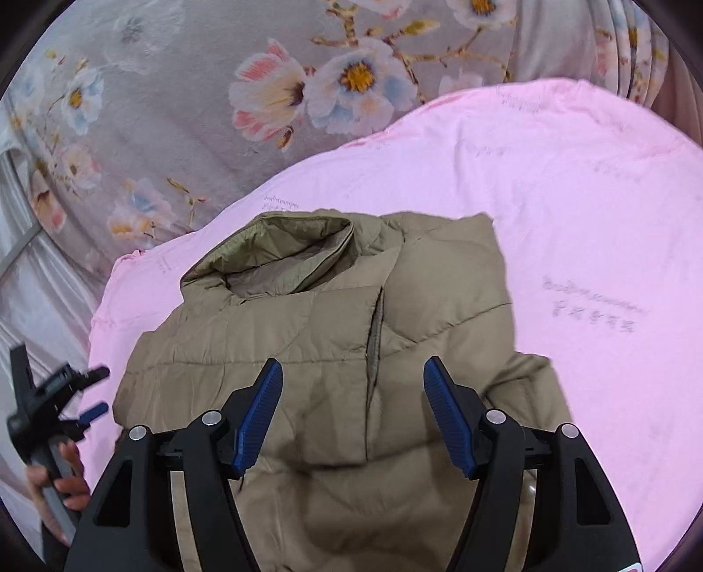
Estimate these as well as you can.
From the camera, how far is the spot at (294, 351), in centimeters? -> Depth: 19.1 cm.
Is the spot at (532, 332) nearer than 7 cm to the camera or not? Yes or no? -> No.
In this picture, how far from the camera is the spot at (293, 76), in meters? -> The camera is 0.371 m from the spot at (293, 76).
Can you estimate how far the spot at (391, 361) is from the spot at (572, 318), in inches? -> Looks like 5.5 in.
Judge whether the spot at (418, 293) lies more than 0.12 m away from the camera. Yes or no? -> Yes.
